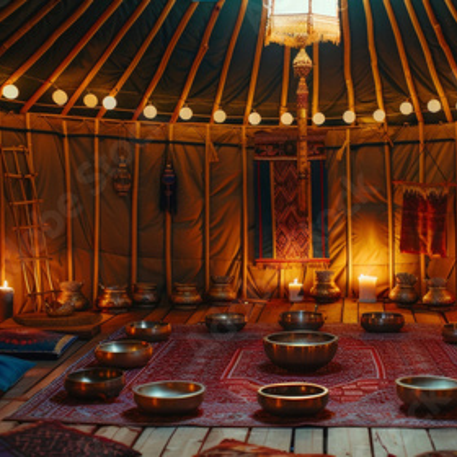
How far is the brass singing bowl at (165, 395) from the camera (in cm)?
288.1
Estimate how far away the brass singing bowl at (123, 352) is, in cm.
369.3
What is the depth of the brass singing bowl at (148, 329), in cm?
446.1
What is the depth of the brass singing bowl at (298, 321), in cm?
462.5
